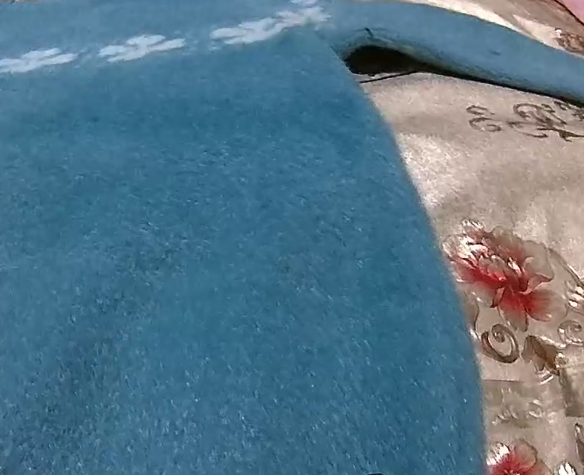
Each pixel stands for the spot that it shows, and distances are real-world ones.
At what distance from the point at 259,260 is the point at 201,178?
0.164 ft

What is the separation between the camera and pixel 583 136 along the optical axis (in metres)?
0.316

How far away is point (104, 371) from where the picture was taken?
15.4cm

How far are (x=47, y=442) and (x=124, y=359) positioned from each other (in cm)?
3.5

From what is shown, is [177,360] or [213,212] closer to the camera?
[177,360]

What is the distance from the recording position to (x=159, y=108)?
0.260 m

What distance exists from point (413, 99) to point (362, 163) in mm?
106

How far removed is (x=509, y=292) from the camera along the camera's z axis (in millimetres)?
214

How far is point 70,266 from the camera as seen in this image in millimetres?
182

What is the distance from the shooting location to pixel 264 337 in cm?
16.8

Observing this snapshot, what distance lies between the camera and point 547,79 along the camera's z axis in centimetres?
37.0

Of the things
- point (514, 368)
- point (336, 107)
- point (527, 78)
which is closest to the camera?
point (514, 368)

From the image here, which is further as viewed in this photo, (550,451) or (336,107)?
(336,107)

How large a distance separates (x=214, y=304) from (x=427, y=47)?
25.5cm

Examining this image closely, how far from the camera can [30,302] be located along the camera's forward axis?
0.554 feet

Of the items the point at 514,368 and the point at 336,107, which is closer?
the point at 514,368

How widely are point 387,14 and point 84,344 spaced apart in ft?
1.044

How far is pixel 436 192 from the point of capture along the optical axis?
0.815ft

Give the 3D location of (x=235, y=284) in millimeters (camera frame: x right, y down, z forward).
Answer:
(-19, 16, 183)

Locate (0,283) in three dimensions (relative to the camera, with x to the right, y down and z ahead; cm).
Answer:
(-10.1, 1.4, 17.3)

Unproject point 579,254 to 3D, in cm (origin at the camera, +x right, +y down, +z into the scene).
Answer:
(13.7, 0.2, 23.8)

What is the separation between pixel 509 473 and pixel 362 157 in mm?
138

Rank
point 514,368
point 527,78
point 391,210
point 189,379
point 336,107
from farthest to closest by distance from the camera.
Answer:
point 527,78
point 336,107
point 391,210
point 514,368
point 189,379
